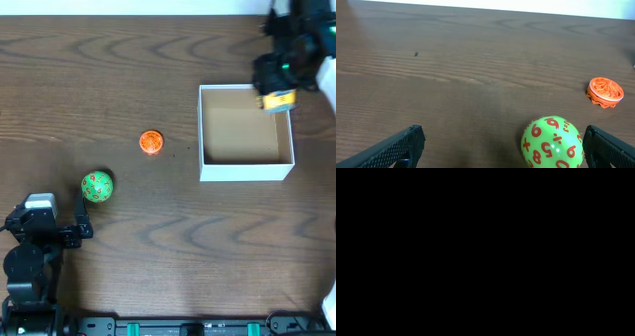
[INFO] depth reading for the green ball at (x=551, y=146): 6 inches
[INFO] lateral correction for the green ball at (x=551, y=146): Right
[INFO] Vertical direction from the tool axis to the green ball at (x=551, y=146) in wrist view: Down
